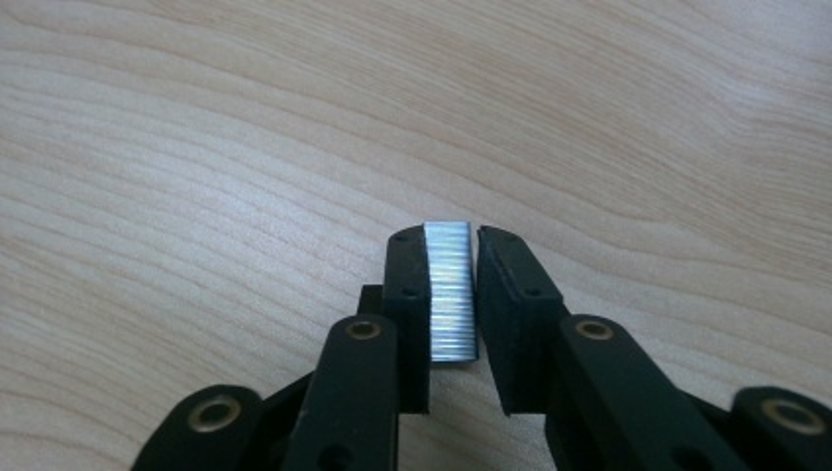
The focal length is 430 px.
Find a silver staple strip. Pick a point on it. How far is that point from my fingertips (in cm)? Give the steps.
Where the fingertips would meet: pixel (449, 260), depth ≈ 11.2 cm
Silver staple strip: pixel (446, 232), depth ≈ 9.6 cm
Forward = object depth - fingertip depth = 9.6 - 11.2 = -1.6 cm
Right of the fingertips ≈ -0.2 cm
Down from the fingertips ≈ -0.7 cm
Total distance = √(forward² + right² + down²) = √((-1.6)² + (-0.2)² + (-0.7)²) = 1.8 cm
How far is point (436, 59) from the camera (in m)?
0.142
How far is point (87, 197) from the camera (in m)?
0.123
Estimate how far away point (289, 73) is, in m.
0.139
